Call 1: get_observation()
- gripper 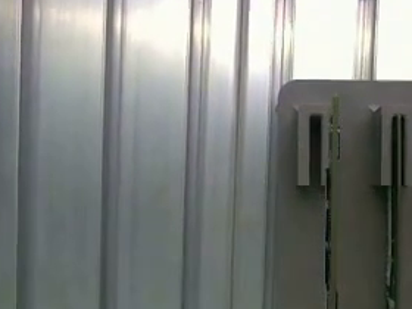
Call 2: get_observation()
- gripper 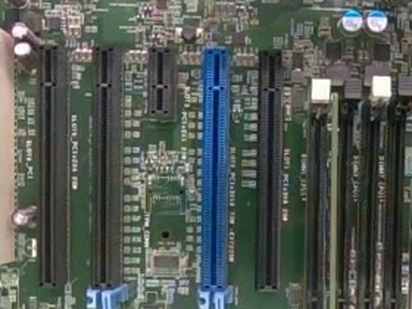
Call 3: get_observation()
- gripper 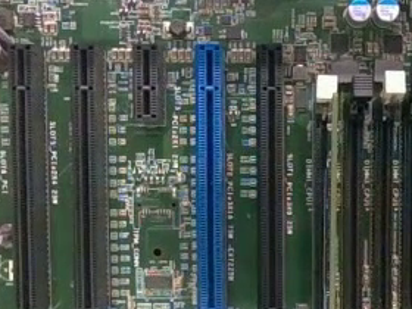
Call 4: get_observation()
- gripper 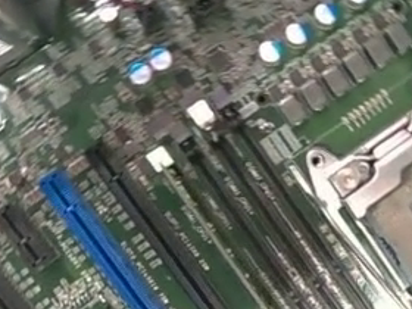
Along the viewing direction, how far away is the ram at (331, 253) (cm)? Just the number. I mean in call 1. 26.4
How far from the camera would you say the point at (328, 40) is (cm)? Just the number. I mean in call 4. 23.3
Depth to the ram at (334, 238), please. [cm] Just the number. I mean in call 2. 21.9
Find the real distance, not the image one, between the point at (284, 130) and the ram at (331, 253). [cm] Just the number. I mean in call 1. 6.2
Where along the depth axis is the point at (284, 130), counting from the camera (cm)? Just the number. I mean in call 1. 27.4
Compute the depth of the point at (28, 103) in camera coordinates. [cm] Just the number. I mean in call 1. 29.6
